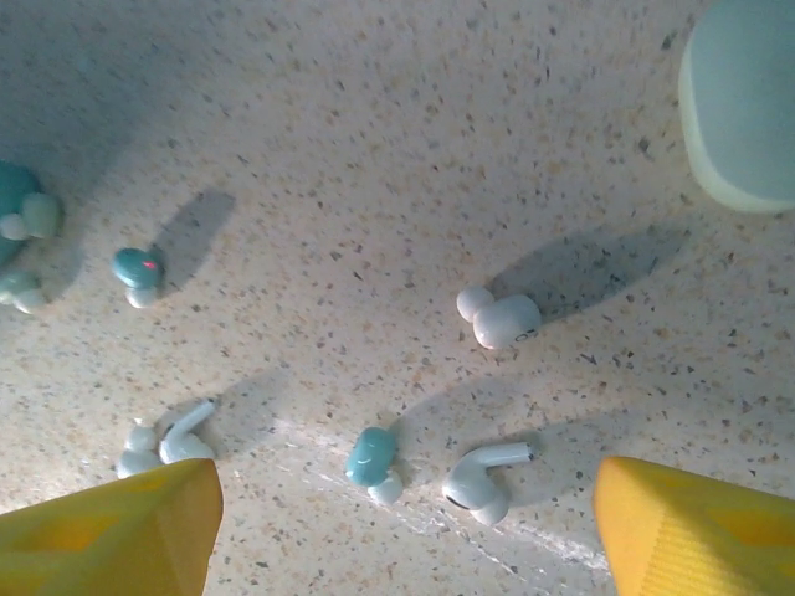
- Could you check whether the gripper is right or left of the white stemmed earbud at <485, 478> in this image? Format: JSON
- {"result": "left"}
- would sliding the teal bud at <373, 460> to the right take it further from the gripper? Format: JSON
- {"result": false}
- Would the fingertips end up short of the white stemmed earbud at <485, 478> if the gripper moved forward exactly 2.4 centimetres? Format: JSON
- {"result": true}
- Suppose the gripper extends 3 centimetres forward. Do the fingertips end up beyond the point level with the teal bud at <373, 460>? Format: JSON
- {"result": false}
